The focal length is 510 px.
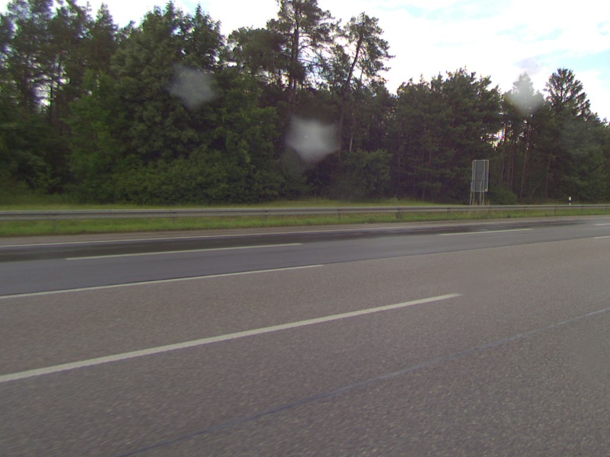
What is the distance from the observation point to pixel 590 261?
34.7 ft

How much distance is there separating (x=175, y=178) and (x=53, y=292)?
23646 millimetres

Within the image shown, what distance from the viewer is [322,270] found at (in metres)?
9.68

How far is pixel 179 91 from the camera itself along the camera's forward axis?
35.6m

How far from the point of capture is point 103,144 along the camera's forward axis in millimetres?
30978

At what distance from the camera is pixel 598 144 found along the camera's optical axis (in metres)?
57.1

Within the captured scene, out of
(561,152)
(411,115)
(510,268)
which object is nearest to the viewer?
(510,268)

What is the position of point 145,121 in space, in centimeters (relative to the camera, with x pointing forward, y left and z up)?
(3191, 947, 623)

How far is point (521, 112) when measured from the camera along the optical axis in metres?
53.6

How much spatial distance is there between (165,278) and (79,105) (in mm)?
26156

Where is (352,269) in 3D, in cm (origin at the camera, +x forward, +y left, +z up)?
(993, -93, -76)

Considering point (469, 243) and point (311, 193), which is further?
point (311, 193)

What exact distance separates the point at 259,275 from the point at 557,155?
2183 inches

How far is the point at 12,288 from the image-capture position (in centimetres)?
821

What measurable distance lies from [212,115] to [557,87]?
1890 inches

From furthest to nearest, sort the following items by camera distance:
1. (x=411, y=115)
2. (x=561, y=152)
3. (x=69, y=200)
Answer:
(x=561, y=152)
(x=411, y=115)
(x=69, y=200)

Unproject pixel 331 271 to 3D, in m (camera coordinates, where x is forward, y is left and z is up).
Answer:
(9.63, -0.51, -0.77)

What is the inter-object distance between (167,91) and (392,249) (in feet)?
75.5

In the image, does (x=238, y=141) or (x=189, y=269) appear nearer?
(x=189, y=269)

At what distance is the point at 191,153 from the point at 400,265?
24125mm

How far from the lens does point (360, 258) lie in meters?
11.5

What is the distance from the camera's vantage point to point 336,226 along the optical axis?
2152 centimetres
